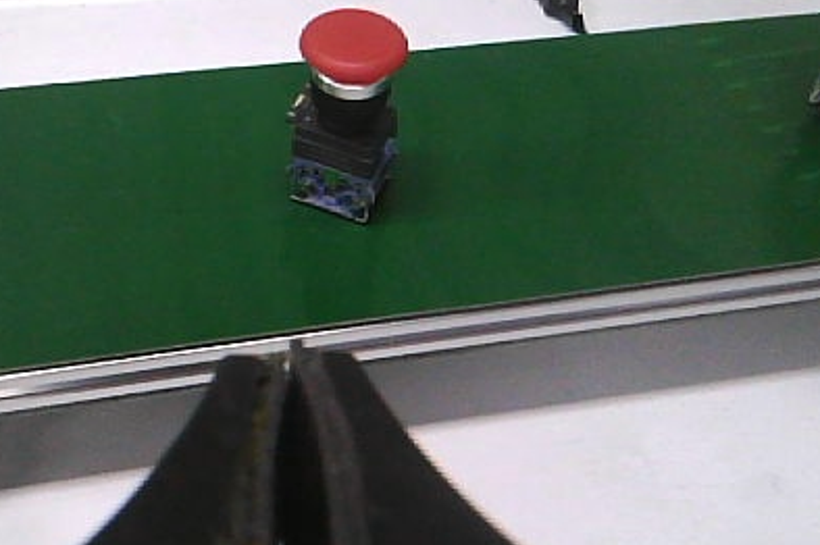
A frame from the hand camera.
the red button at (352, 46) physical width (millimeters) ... 35
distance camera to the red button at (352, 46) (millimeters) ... 335
